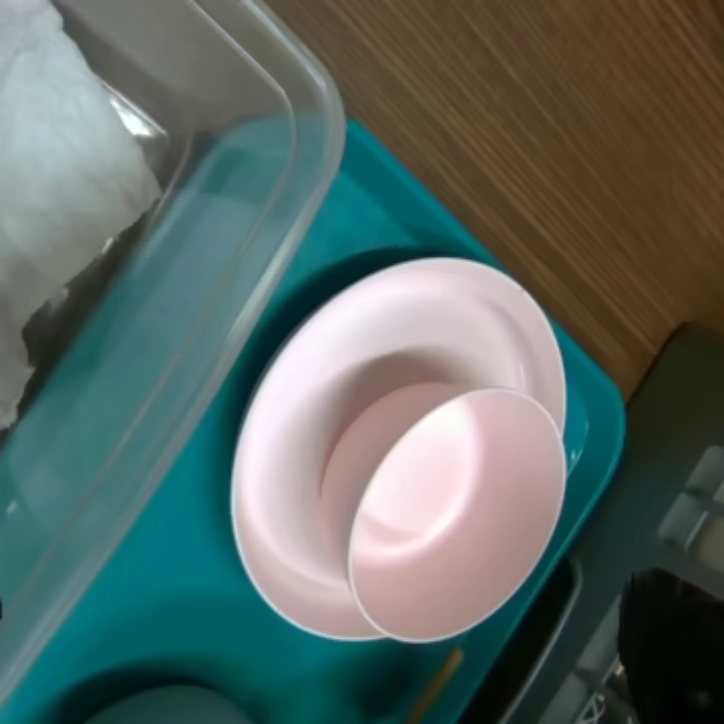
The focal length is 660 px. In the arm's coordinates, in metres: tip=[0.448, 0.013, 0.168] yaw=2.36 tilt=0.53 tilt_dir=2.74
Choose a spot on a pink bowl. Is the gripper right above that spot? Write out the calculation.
Pink bowl: pixel (459, 509)
Spot straight below the gripper: (170, 440)
Gap right in the image ≈ 0.178 m
Gap up in the image ≈ -0.107 m
Image right, in the arm's axes = (cos(yaw), sin(yaw)) = (cos(2.36), sin(2.36)) = (-0.710, 0.704)
Image up, in the arm's axes = (-sin(yaw), cos(yaw)) = (-0.704, -0.710)
Move = gap right * image right + gap up * image up = 0.178 * (-0.710, 0.704) + (-0.107) * (-0.704, -0.710) = (-0.051, 0.201) m
Goal = tip + move = (0.448, 0.013) + (-0.051, 0.201) = (0.397, 0.214) m
Distance to move = sqrt((-0.051)^2 + 0.201^2) = 0.207 m
Lined up (within 0.02 m)? 0.207 >= 0.02, so no
